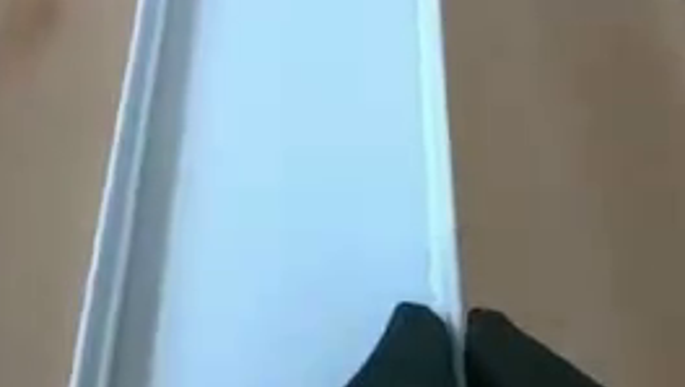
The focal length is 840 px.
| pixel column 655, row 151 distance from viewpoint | 7.8 inches |
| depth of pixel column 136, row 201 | 6.4 inches |
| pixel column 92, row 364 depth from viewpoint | 5.8 inches |
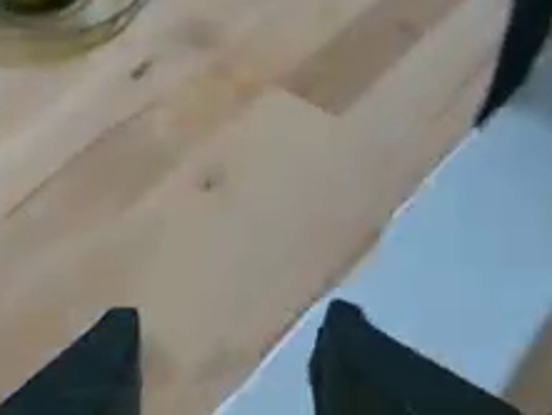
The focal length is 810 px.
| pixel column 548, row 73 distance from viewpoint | 12.2 inches |
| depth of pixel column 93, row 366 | 3.3 inches |
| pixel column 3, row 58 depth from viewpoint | 19.0 inches |
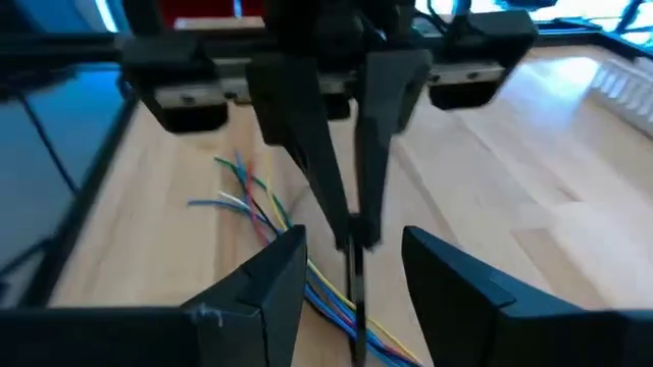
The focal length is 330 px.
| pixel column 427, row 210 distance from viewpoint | 10.6 inches |
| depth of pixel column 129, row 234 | 9.5 inches |
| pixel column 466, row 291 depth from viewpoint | 2.6 inches |
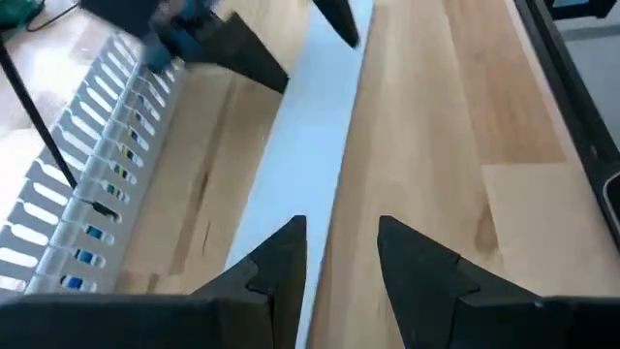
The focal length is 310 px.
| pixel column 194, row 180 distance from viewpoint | 8.8 inches |
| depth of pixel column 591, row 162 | 6.9 inches |
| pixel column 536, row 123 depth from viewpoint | 7.7 inches |
